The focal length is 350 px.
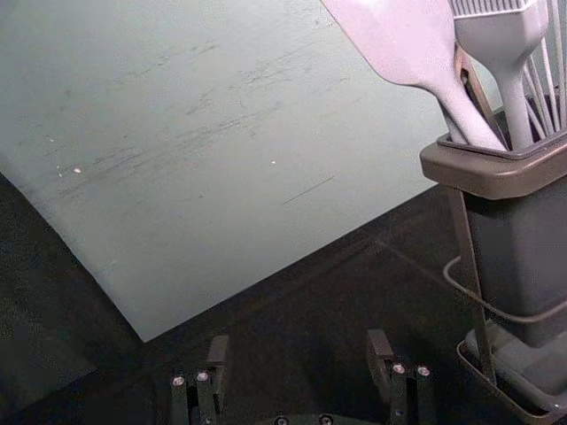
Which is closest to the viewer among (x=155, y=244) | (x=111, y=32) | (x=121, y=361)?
(x=121, y=361)

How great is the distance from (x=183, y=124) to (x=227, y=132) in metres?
0.08

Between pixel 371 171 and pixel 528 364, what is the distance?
1.903ft

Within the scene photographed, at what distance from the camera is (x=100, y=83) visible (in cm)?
55.8

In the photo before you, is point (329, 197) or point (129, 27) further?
point (329, 197)

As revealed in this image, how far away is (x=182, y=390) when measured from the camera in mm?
138

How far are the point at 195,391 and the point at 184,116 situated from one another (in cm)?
55.0

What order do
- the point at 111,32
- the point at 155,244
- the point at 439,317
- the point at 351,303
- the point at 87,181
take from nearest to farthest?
1. the point at 439,317
2. the point at 351,303
3. the point at 111,32
4. the point at 87,181
5. the point at 155,244

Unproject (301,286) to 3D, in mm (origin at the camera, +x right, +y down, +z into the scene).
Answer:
(19, 92, 408)

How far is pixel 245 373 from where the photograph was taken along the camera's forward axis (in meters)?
0.33

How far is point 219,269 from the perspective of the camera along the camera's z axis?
731 mm

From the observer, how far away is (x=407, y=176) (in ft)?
2.69

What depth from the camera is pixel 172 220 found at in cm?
66.6

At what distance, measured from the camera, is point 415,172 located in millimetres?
821

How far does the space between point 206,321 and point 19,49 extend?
48.6 centimetres

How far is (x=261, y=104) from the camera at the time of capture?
655mm

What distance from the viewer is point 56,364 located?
0.57 m

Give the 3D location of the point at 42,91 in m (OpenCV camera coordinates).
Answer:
(-0.377, -0.179, 0.536)

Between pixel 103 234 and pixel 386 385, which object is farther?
pixel 103 234

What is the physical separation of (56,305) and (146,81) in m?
0.40

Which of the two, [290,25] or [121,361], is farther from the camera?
[290,25]

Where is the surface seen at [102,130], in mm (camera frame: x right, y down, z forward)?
(-305, -128, 580)

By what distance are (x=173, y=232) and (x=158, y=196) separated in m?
0.08
